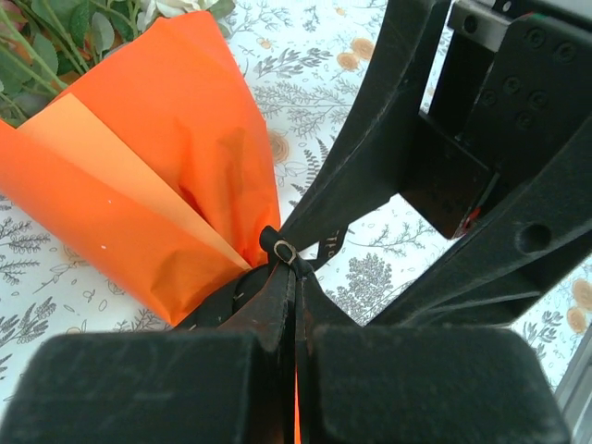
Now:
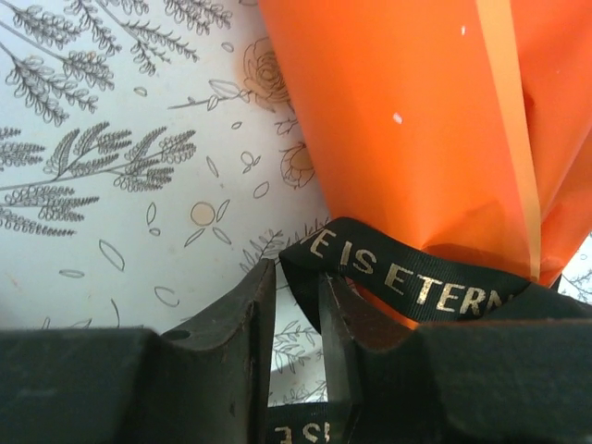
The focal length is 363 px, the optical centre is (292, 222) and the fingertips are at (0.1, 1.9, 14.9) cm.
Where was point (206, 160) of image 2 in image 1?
[64, 307]
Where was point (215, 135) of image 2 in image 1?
[63, 292]
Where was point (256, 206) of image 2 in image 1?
[104, 314]
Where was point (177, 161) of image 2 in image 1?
[47, 315]
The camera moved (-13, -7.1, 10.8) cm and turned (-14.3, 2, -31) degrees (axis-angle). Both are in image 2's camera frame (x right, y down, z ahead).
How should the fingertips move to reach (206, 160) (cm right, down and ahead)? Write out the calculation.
In image 1: (64, 307)
Lens distortion: small
With the camera's turn undone = (64, 307) rotated by (14.3, -2, 31) degrees = (55, 83)
Disparity in x = 55 - 206 = -151 px
Pixels from centre = 55 - 292 = -237 px
Depth = (focal length · move right - pixels from centre · move ahead) / disparity = (363 · (-13) - (-237) · 10.8) / (-151) = (-4719 - (-2559.6)) / (-151) = -2159.4 / (-151) = 14.3 cm
Right of the camera = (x - centre x) · depth / focal length = (206 - 292) · 14.3 / 363 = -3.4 cm
Down from the camera = (y - centre y) · depth / focal length = (160 - 222) · 14.3 / 363 = -2.4 cm
From the fingertips = (right, down, depth) - fingertips = (-3.4, -2.4, 14.3) - (0.1, 1.9, 14.9) = (-3.5, -4.3, -0.6) cm
Is that point where the fingertips would close? no
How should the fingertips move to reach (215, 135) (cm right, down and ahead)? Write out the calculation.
In image 1: (63, 292)
Lens distortion: small
With the camera's turn undone = (63, 292) rotated by (14.3, -2, 31) degrees = (60, 68)
Disparity in x = 60 - 215 = -155 px
Pixels from centre = 60 - 292 = -232 px
Depth = (focal length · move right - pixels from centre · move ahead) / disparity = (363 · (-13) - (-232) · 10.8) / (-155) = (-4719 - (-2505.6)) / (-155) = -2213.4 / (-155) = 14.3 cm
Right of the camera = (x - centre x) · depth / focal length = (215 - 292) · 14.3 / 363 = -3.0 cm
Down from the camera = (y - centre y) · depth / focal length = (135 - 222) · 14.3 / 363 = -3.4 cm
From the fingertips = (right, down, depth) - fingertips = (-3.0, -3.4, 14.3) - (0.1, 1.9, 14.9) = (-3.1, -5.3, -0.6) cm
Is that point where the fingertips would close? no
